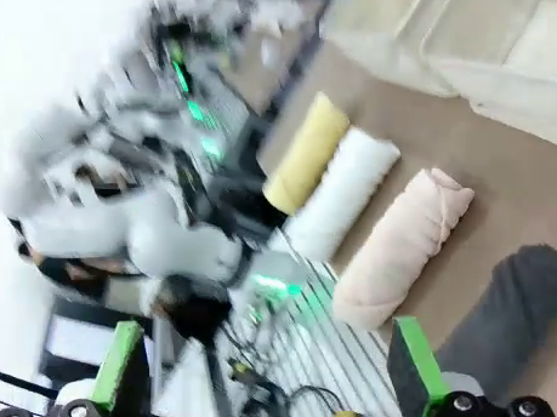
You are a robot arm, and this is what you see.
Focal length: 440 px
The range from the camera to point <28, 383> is 56.0 cm.
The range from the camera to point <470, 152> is 53.6 cm.
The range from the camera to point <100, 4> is 435.0 cm.
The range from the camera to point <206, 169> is 205.0 cm.
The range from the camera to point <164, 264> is 92.5 cm.
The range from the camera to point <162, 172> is 269.9 cm.
